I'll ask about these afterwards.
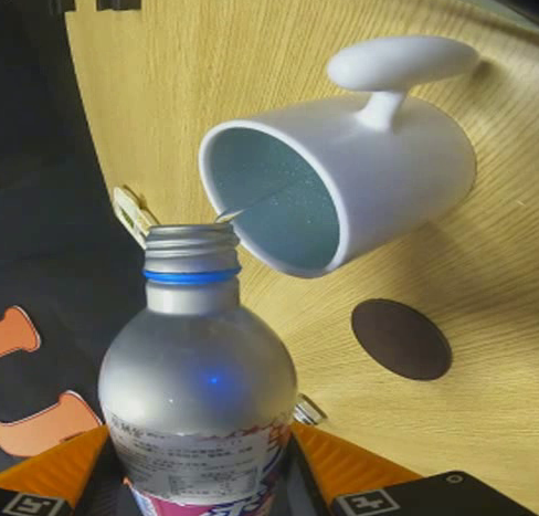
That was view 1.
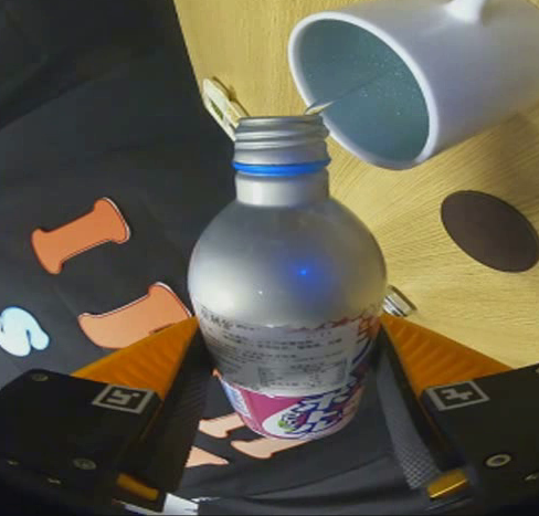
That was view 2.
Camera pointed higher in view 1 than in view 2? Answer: Yes
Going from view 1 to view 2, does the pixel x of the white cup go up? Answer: Yes
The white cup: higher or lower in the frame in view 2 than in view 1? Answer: Higher
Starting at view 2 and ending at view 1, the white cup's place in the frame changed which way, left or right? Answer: Left
